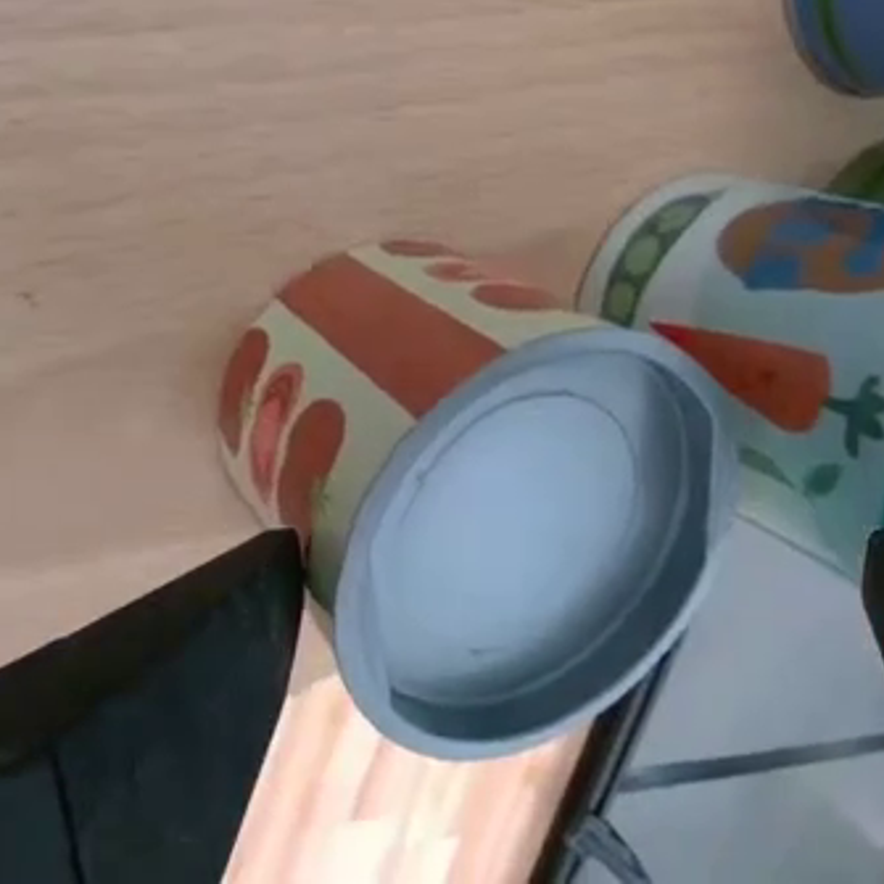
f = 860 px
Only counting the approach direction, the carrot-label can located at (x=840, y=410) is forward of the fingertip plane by 2.2 cm.
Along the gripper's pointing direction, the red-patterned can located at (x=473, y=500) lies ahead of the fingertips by 0.9 cm.
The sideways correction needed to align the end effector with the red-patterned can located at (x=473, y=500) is 1.6 cm left.
